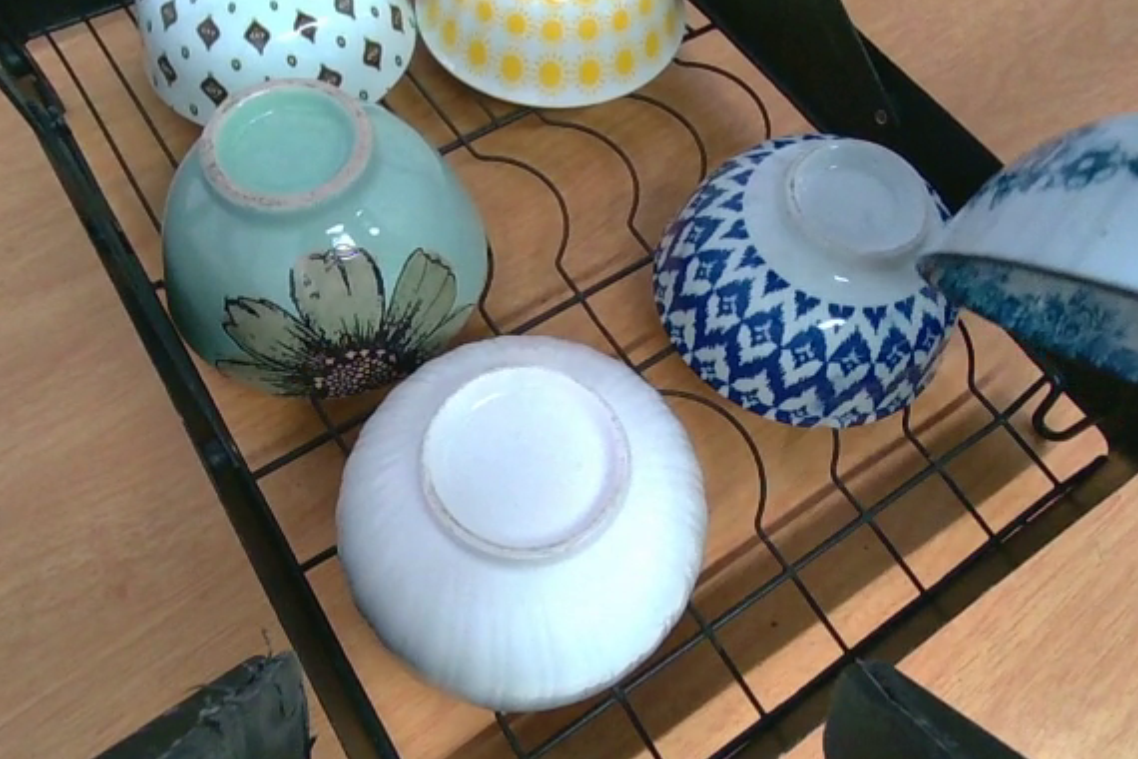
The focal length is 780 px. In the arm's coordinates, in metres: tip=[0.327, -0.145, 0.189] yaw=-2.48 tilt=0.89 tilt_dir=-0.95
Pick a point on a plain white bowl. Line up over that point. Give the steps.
Plain white bowl: at (524, 516)
Spot straight below the gripper: (534, 754)
Error right in the image ≈ -0.006 m
Error up in the image ≈ 0.054 m
Image right, in the arm's axes = (cos(yaw), sin(yaw)) = (cos(-2.48), sin(-2.48)) = (-0.789, -0.614)
Image up, in the arm's axes = (-sin(yaw), cos(yaw)) = (0.614, -0.789)
Move = error right × image right + error up × image up = -0.006 × (-0.789, -0.614) + 0.054 × (0.614, -0.789) = (0.038, -0.039) m
New position = tip + move = (0.327, -0.145) + (0.038, -0.039) = (0.365, -0.184) m
Distance to move = √(0.038² + (-0.039)²) = 0.054 m
Lined up before moving (within 0.02 m)? 0.054 ≥ 0.02, so no
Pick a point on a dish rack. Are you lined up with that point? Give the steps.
Dish rack: at (773, 40)
Spot straight below the gripper: (534, 754)
Error right in the image ≈ 0.094 m
Error up in the image ≈ 0.287 m
Image right, in the arm's axes = (cos(yaw), sin(yaw)) = (cos(-2.48), sin(-2.48)) = (-0.789, -0.614)
Image up, in the arm's axes = (-sin(yaw), cos(yaw)) = (0.614, -0.789)
Move = error right × image right + error up × image up = 0.094 × (-0.789, -0.614) + 0.287 × (0.614, -0.789) = (0.102, -0.284) m
New position = tip + move = (0.327, -0.145) + (0.102, -0.284) = (0.429, -0.429) m
Distance to move = √(0.102² + (-0.284)²) = 0.302 m
Lined up (within 0.02 m)? 0.302 ≥ 0.02, so no
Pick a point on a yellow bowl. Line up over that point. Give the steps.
Yellow bowl: at (552, 30)
Spot straight below the gripper: (534, 754)
Error right in the image ≈ -0.003 m
Error up in the image ≈ 0.266 m
Image right, in the arm's axes = (cos(yaw), sin(yaw)) = (cos(-2.48), sin(-2.48)) = (-0.789, -0.614)
Image up, in the arm's axes = (-sin(yaw), cos(yaw)) = (0.614, -0.789)
Move = error right × image right + error up × image up = -0.003 × (-0.789, -0.614) + 0.266 × (0.614, -0.789) = (0.166, -0.208) m
New position = tip + move = (0.327, -0.145) + (0.166, -0.208) = (0.493, -0.353) m
Distance to move = √(0.166² + (-0.208)²) = 0.266 m
Lined up before moving (within 0.02 m)? 0.266 ≥ 0.02, so no
